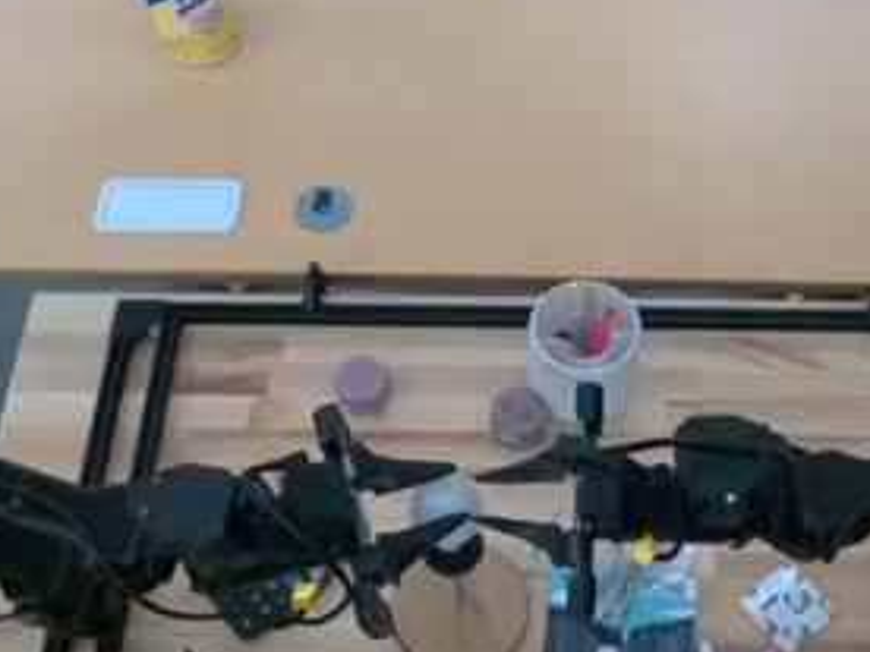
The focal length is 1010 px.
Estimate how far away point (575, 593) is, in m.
0.739
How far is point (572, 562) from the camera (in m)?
0.765
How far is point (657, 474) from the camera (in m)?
0.752
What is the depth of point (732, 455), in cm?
67.9
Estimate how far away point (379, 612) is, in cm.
72.3
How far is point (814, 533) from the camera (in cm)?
74.0
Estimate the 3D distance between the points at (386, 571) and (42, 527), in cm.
25.2
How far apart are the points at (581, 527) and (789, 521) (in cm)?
15.4
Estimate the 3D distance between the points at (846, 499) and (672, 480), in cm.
12.6
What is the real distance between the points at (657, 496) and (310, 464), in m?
0.254
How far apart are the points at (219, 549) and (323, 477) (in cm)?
8.8
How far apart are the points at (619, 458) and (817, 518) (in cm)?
15.6
